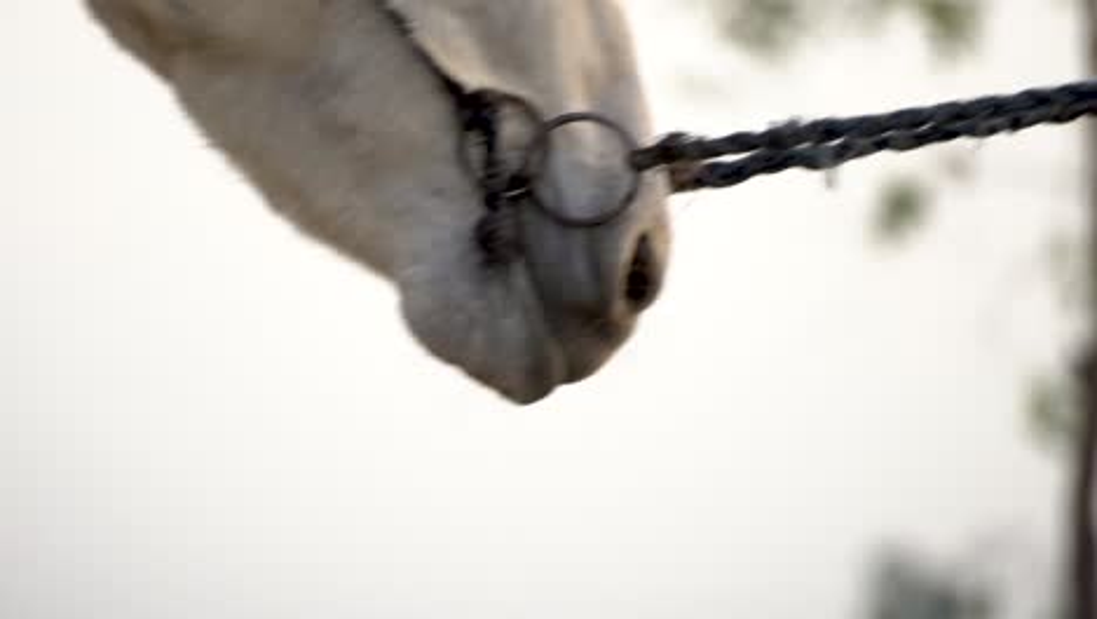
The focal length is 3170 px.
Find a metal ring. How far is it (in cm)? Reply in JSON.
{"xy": [542, 160], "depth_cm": 197.3}
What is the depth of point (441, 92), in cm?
200.5
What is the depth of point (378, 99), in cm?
203.4
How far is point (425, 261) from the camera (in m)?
2.01
